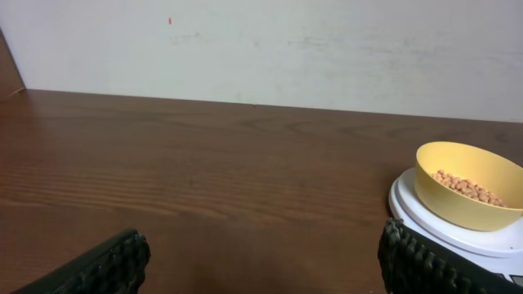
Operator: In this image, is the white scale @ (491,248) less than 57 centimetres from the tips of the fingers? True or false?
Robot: True
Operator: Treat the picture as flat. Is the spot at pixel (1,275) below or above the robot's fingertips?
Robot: Below
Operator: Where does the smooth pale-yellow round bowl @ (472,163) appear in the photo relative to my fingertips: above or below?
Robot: Above
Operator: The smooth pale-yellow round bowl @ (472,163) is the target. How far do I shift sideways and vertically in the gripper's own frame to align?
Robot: Right 26.3 centimetres / down 9.2 centimetres
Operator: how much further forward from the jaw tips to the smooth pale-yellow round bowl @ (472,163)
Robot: Roughly 21.8 centimetres
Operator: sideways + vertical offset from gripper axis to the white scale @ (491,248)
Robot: Right 22.5 centimetres / down 13.1 centimetres
